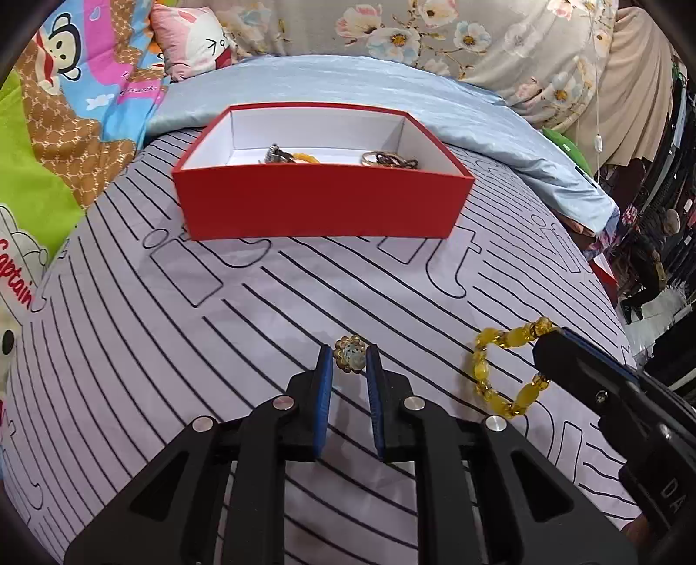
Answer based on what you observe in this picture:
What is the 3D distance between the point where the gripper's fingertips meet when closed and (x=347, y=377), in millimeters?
25

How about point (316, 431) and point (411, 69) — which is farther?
point (411, 69)

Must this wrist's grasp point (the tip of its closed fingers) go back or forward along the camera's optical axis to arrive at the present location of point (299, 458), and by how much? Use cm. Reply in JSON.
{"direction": "back", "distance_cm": 6.5}

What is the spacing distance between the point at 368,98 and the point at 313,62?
1.864 ft

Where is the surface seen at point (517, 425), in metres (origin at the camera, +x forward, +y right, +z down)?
(0.131, 0.112, 0.095)

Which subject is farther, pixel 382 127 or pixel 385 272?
pixel 382 127

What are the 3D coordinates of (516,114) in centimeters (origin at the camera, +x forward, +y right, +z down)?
(84.0, 74.7, -74.4)

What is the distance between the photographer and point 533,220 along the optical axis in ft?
0.940

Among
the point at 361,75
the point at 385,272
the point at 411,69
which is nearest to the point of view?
the point at 385,272

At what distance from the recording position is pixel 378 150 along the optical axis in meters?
0.331

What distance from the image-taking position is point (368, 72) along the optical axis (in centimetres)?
71.6

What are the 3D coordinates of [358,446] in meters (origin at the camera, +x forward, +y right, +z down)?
(0.121, 0.005, 0.086)

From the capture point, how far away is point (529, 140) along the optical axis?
0.579 m

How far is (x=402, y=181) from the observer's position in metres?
0.177

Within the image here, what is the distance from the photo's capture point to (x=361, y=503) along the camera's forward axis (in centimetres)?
10.0

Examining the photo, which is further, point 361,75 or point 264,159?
point 361,75

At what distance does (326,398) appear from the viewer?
0.088 meters

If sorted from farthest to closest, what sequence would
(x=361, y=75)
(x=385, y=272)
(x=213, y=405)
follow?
(x=361, y=75) > (x=385, y=272) > (x=213, y=405)

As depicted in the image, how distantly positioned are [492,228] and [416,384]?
0.654 ft

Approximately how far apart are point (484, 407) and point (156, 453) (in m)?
0.197

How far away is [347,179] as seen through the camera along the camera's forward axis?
0.560 ft

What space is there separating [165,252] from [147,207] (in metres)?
0.084

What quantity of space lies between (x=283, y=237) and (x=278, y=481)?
179mm

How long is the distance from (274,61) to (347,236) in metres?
0.962

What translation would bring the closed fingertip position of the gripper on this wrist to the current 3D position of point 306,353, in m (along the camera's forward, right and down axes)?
(0.021, -0.024, 0.007)

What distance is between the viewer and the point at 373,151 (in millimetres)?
324

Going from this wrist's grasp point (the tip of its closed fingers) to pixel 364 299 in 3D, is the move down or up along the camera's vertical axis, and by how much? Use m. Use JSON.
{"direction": "up", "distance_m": 0.023}
